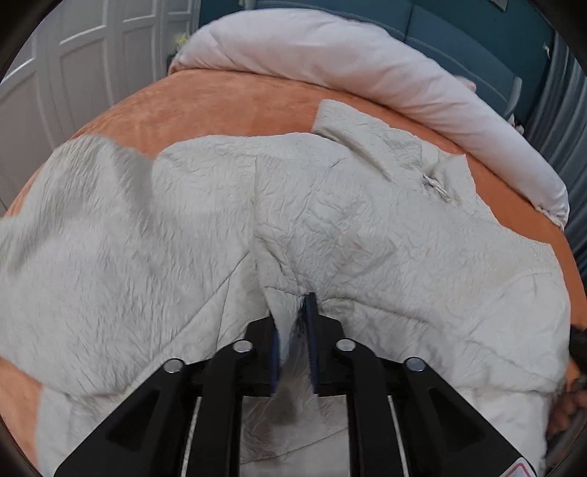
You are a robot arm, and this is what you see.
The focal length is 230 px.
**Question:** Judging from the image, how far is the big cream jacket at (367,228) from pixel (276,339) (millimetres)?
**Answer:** 91

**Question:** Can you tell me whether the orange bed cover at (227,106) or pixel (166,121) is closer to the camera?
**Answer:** pixel (166,121)

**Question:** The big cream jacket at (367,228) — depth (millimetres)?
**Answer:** 141

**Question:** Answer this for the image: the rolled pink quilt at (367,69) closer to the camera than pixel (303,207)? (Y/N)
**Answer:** N.

